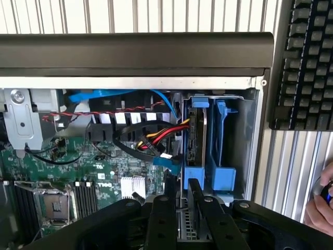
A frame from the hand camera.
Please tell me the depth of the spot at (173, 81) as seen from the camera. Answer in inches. Roughly 7.2 in.
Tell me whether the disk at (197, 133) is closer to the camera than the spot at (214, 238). nope
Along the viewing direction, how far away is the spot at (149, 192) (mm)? Approximately 387 mm.
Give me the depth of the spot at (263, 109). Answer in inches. 7.4 in or so.
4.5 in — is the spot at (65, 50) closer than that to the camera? nope
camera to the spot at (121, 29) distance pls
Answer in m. 0.338 m or so.
